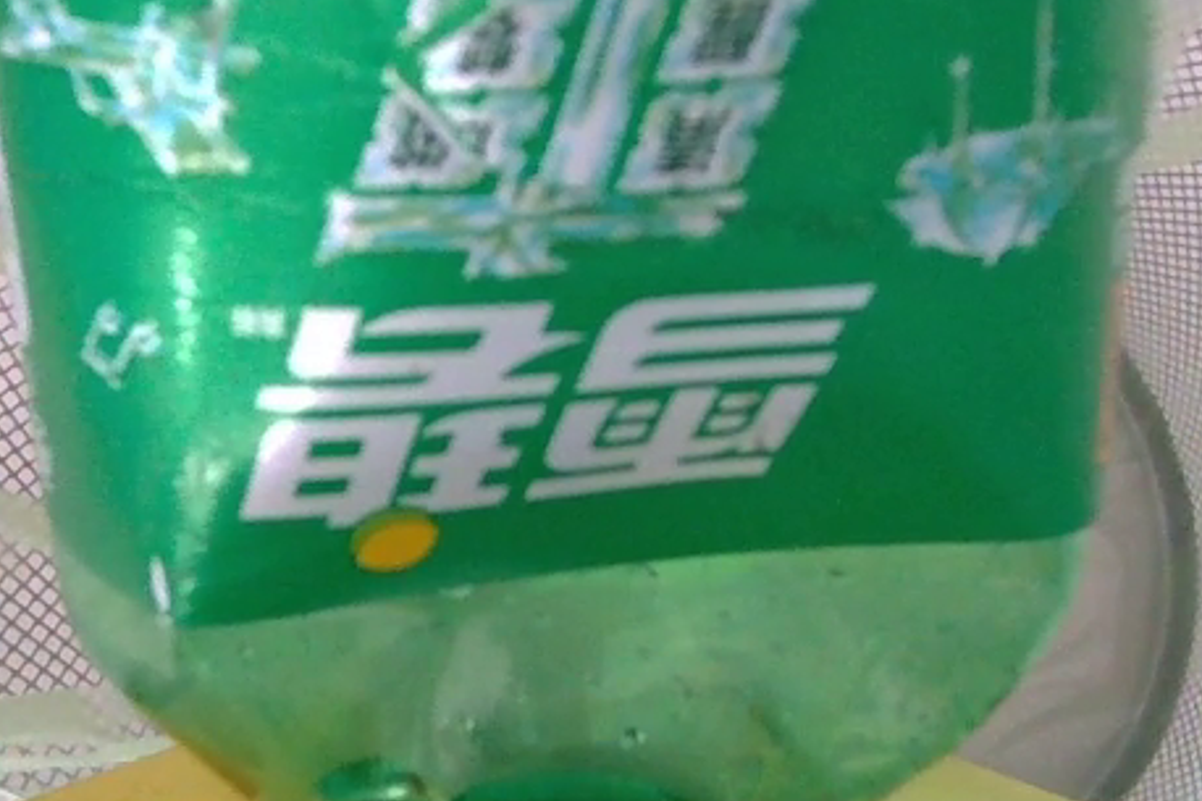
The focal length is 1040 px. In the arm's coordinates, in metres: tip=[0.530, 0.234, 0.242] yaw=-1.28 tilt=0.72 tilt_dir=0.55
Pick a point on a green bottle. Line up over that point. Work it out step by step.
Green bottle: at (555, 279)
Where the gripper would land: (563, 752)
Offset right in the image ≈ 0.011 m
Offset up in the image ≈ 0.028 m
Image right, in the arm's axes = (cos(yaw), sin(yaw)) = (cos(-1.28), sin(-1.28)) = (0.287, -0.958)
Image up, in the arm's axes = (-sin(yaw), cos(yaw)) = (0.958, 0.287)
Move = offset right * image right + offset up * image up = 0.011 * (0.287, -0.958) + 0.028 * (0.958, 0.287) = (0.030, -0.003) m
Goal = tip + move = (0.530, 0.234) + (0.030, -0.003) = (0.560, 0.231) m
Distance to move = sqrt(0.030^2 + (-0.003)^2) = 0.030 m
Lined up before moving (within 0.02 m)? 0.030 >= 0.02, so no
